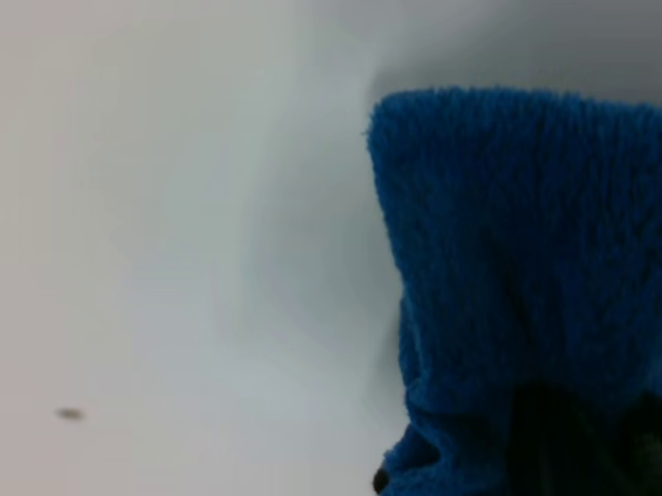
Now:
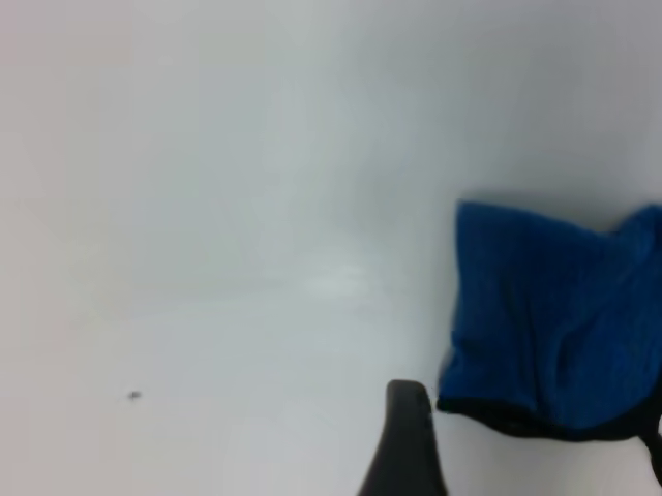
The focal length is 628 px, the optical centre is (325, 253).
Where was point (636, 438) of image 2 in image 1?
out of view
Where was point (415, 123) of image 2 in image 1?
out of view
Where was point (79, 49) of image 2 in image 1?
out of view
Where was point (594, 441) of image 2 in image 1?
out of view
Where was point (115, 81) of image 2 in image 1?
out of view
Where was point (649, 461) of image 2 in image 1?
out of view
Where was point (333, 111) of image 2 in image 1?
out of view
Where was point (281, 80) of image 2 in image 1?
out of view
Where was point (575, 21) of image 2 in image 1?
out of view
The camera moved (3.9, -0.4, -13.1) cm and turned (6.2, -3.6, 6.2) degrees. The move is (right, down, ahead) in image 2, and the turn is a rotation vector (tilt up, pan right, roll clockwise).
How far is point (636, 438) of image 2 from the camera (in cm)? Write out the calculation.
Match in image 1: out of view, so can't triangulate
Depth ≈ 29.2 cm
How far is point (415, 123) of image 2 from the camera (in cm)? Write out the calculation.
Match in image 1: out of view, so can't triangulate
Depth ≈ 25.2 cm
